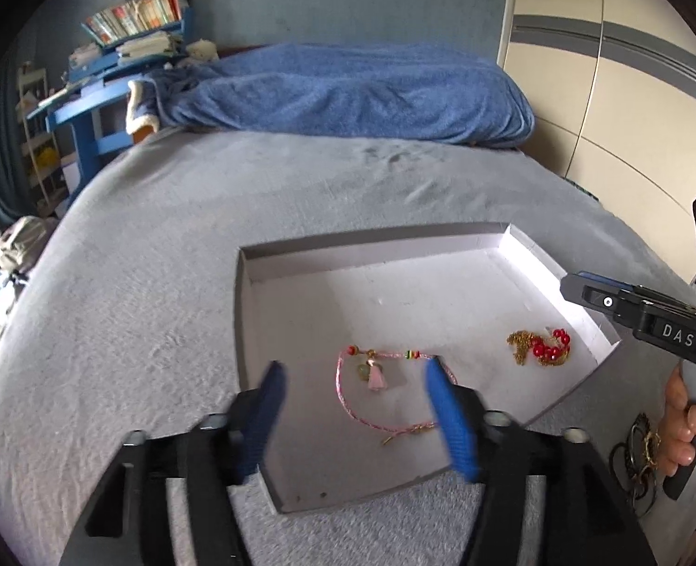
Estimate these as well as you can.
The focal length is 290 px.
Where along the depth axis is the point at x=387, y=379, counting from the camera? The camera is 178 millimeters from the point at x=387, y=379.
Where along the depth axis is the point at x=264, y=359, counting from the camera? The camera is 183 millimeters from the point at x=264, y=359.
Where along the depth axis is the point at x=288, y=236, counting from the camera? The camera is 306 millimeters from the point at x=288, y=236.
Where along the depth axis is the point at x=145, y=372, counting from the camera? The camera is 162 millimeters from the point at x=145, y=372.
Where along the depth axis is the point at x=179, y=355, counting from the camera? The camera is 179 millimeters from the point at x=179, y=355.
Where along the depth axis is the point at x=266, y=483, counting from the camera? The camera is 94 millimeters from the point at x=266, y=483.
